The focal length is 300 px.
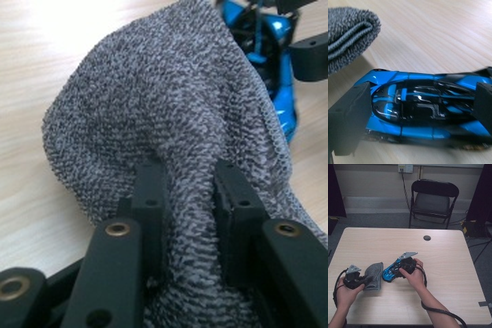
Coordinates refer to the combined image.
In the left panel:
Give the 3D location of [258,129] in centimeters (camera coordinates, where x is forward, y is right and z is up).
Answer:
(9.5, 3.0, 1.1)

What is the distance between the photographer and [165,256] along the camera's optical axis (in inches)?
3.15

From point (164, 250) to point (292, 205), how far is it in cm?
4.7

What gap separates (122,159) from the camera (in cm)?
9.9

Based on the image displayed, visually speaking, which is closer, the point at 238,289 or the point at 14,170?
the point at 238,289

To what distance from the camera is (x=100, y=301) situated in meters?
0.049

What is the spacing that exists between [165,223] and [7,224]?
9.5 centimetres

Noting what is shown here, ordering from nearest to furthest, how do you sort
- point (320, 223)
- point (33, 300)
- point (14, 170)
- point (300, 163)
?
1. point (33, 300)
2. point (14, 170)
3. point (320, 223)
4. point (300, 163)

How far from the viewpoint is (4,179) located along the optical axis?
15.0 centimetres

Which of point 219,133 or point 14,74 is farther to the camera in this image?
point 14,74

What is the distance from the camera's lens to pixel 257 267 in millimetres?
72

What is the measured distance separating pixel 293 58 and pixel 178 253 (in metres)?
0.164

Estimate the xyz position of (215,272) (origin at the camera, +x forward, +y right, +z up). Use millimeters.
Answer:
(77, 13, -28)

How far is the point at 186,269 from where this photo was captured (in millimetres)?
77

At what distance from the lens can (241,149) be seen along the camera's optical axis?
95mm

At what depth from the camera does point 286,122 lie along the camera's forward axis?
180 mm

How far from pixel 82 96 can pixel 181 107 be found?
35mm
